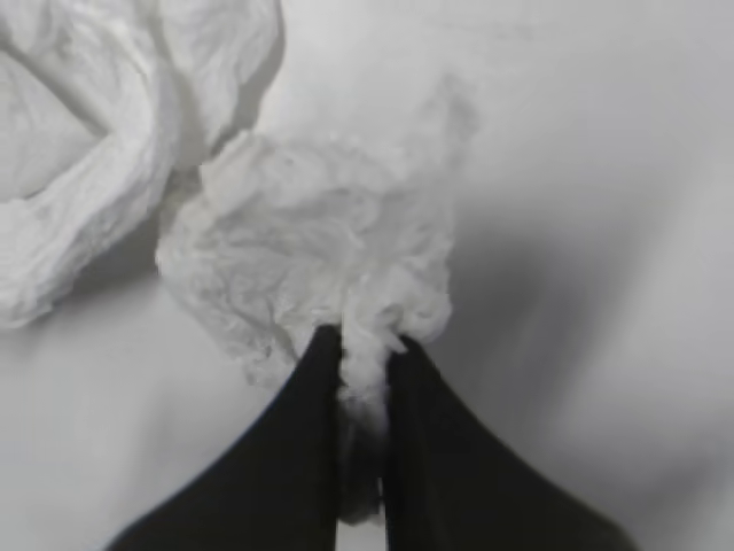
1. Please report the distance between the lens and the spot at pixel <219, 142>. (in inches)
Approximately 4.4 in.
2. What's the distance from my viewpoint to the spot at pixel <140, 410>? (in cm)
Approximately 13.4 cm.
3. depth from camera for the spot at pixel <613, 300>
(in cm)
Approximately 13.0 cm.
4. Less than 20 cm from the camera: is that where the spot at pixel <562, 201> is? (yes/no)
Yes.
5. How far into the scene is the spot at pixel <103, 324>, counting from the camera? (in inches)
Approximately 5.0 in.
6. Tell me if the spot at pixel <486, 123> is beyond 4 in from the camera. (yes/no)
Yes.
